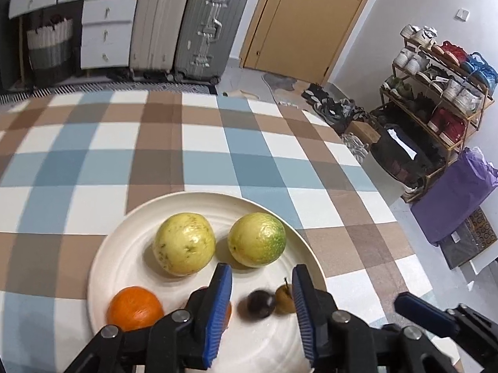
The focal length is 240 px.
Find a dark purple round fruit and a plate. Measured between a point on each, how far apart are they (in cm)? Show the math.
Dark purple round fruit: pixel (261, 302), depth ≈ 18.0 cm
Plate: pixel (259, 366), depth ≈ 16.4 cm
Offset across the image ≈ 5.3 cm
Depth offset = 18.0 - 16.4 = 1.6 cm
Straight-line distance = √(offset across the image² + depth offset²) = √(5.3² + 1.6²) = 5.5 cm
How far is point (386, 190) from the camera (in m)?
0.864
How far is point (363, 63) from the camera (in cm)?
181.1
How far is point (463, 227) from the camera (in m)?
1.031
